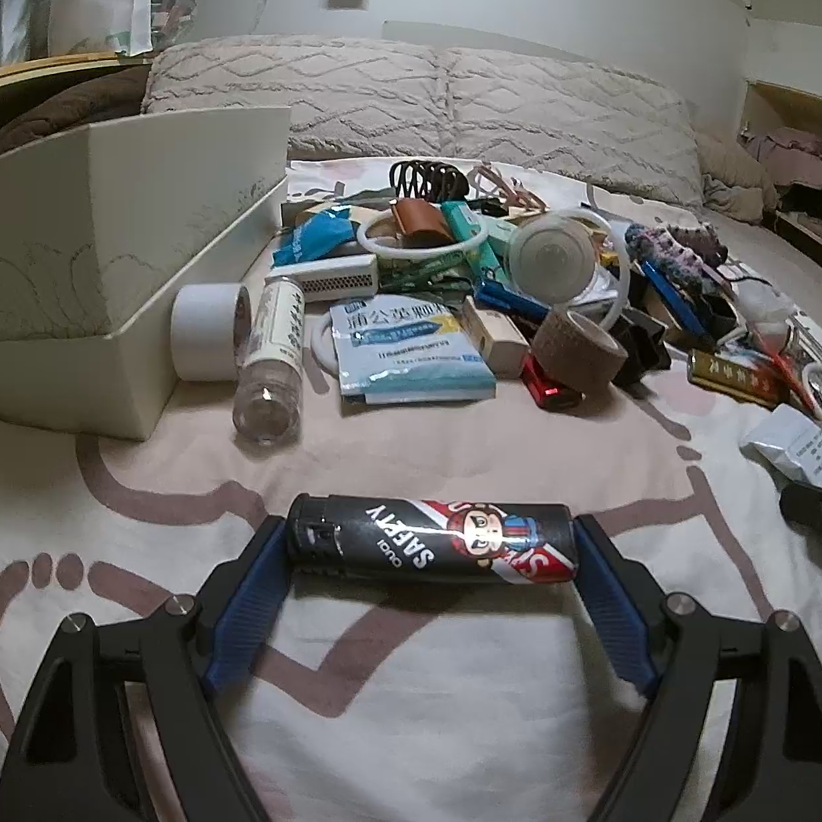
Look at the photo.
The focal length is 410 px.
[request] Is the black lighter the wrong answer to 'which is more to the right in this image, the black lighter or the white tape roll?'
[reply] no
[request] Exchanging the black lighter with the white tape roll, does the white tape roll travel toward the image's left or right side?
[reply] right
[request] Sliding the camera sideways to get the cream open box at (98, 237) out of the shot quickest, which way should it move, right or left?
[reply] right
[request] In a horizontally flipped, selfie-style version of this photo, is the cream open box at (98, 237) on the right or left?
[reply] right
